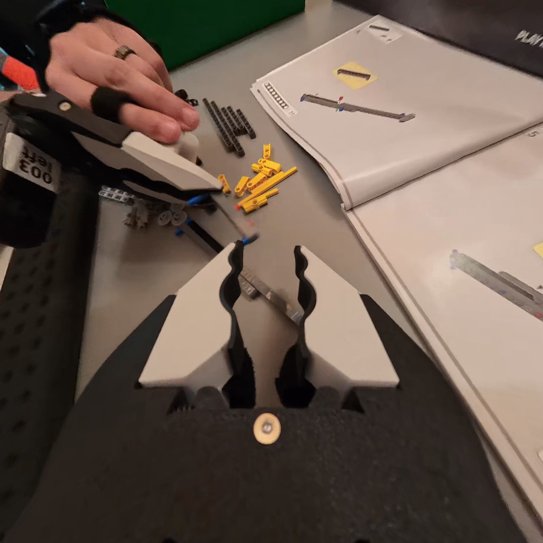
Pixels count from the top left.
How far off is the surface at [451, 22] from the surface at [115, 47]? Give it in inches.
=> 12.9 in.
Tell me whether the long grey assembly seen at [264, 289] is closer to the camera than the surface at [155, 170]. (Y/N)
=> N.
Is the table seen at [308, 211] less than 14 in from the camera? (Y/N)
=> Y.
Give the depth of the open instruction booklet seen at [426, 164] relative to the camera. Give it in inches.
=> 7.4 in.
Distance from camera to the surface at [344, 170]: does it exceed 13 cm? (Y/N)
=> Y.
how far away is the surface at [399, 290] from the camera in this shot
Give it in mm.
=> 165 mm.
